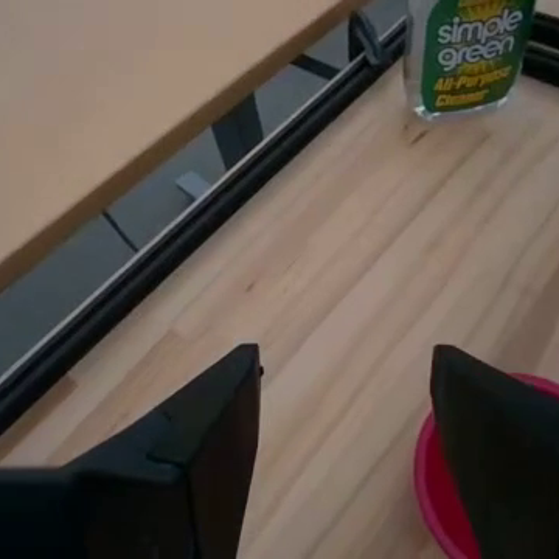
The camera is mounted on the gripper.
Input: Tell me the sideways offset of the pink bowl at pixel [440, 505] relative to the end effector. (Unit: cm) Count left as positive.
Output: -5.9
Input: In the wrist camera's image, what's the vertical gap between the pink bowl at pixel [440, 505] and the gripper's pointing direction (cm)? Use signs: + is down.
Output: 14.8
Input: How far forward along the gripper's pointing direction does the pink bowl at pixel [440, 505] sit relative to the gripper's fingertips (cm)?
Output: 11.6
